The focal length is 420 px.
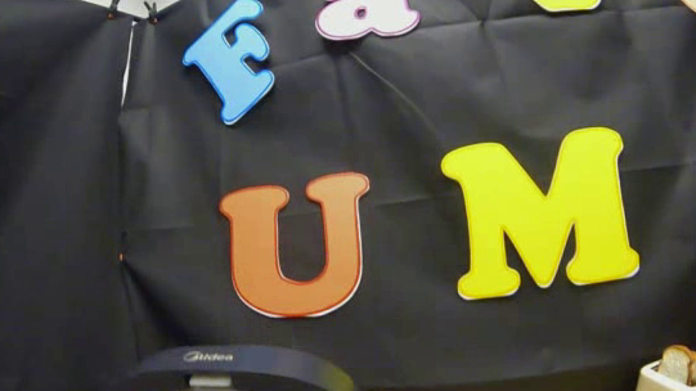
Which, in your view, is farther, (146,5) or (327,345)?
(146,5)

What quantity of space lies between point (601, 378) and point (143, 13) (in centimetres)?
153.6

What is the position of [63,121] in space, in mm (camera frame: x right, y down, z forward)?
(-662, -225, 788)

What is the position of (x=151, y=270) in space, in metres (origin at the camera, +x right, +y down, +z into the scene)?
(-0.427, 0.183, 0.800)

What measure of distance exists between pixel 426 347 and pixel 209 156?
0.63 metres

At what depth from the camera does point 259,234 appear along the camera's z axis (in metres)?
0.78

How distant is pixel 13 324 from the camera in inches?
23.39

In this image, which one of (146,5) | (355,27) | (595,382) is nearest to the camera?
(595,382)

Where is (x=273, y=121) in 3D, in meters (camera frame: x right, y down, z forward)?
(-0.152, -0.179, 0.836)

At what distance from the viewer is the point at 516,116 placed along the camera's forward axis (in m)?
0.66

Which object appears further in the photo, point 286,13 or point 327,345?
point 286,13

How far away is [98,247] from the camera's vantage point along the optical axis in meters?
0.81

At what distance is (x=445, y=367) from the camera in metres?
0.64

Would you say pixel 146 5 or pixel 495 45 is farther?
pixel 146 5

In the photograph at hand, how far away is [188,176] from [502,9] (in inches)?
30.80

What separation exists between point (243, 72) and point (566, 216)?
736 mm

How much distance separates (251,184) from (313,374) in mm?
625

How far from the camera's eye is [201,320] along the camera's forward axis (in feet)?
2.45

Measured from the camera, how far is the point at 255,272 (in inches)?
29.75

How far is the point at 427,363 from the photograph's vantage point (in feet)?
2.13

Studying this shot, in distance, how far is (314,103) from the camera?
818 millimetres

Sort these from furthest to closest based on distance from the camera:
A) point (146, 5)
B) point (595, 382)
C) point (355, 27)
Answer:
point (146, 5) → point (355, 27) → point (595, 382)

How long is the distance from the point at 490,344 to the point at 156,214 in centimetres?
75.3
